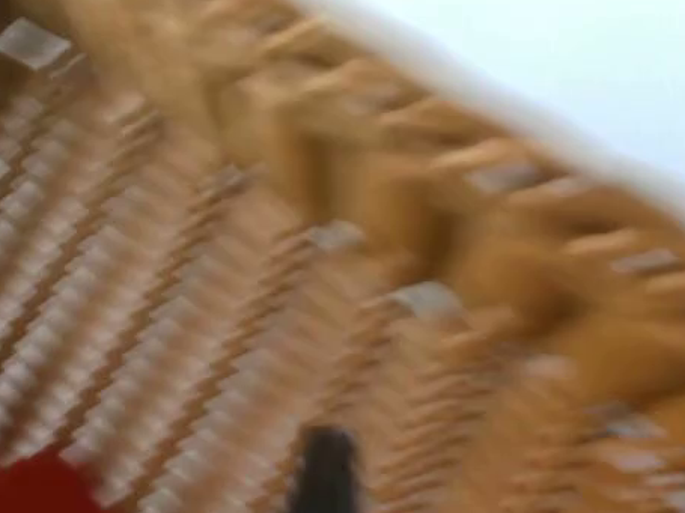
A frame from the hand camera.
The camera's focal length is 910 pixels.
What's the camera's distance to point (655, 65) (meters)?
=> 0.344
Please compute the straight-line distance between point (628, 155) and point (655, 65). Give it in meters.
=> 0.035
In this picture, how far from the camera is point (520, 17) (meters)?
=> 0.352
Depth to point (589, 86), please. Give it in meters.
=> 0.346
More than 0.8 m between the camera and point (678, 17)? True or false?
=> False
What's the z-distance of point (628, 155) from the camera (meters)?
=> 0.341
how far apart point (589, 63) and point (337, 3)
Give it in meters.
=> 0.098
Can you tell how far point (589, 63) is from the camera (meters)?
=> 0.347
